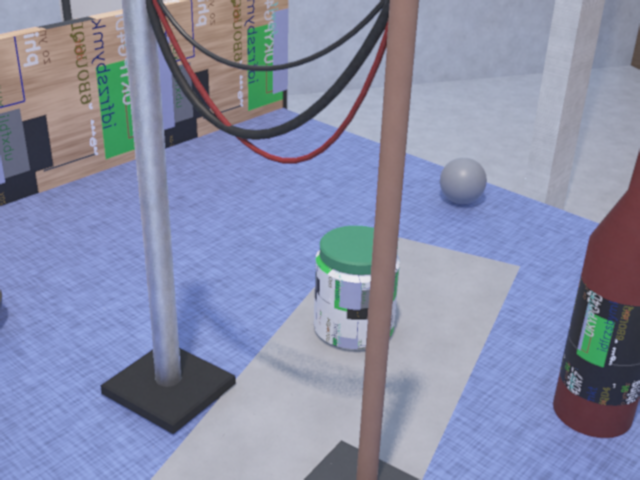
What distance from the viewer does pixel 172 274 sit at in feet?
2.42

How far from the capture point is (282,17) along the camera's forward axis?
1.41 meters

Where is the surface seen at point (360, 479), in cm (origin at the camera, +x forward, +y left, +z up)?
(68.2, -3.4, -19.9)

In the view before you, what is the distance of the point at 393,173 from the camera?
540 millimetres

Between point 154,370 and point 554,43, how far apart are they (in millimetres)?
2146

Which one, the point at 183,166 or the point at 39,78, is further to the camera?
the point at 183,166

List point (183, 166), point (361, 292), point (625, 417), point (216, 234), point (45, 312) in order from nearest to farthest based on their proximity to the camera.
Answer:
point (625, 417) < point (361, 292) < point (45, 312) < point (216, 234) < point (183, 166)

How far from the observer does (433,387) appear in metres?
0.82

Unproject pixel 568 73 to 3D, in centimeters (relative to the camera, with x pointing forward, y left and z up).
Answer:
(260.8, -79.1, 53.0)

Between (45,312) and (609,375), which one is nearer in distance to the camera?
(609,375)

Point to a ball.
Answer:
(463, 180)

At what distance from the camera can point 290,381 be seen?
82.7 centimetres

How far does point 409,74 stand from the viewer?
1.671 ft

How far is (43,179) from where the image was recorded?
1.17m

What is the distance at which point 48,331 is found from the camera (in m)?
0.89

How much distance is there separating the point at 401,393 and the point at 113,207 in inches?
20.86

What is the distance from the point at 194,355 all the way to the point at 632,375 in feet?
1.38

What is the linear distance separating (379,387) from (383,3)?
28.9 cm
